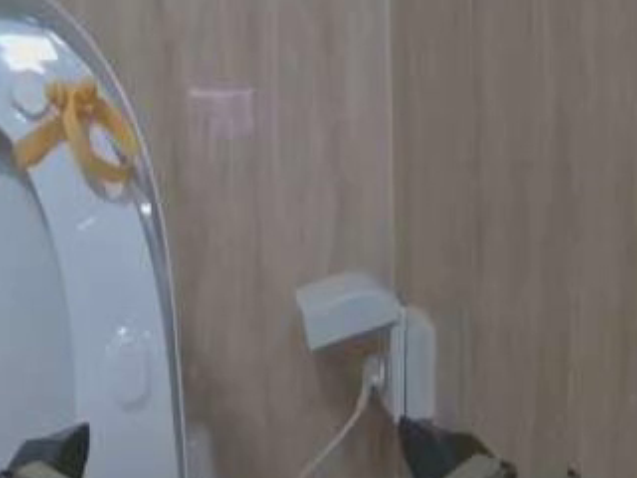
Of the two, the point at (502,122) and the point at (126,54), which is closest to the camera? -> the point at (502,122)
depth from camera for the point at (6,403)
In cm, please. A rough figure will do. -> 56 centimeters
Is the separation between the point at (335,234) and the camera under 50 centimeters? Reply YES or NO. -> NO
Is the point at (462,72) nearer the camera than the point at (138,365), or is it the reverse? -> the point at (138,365)
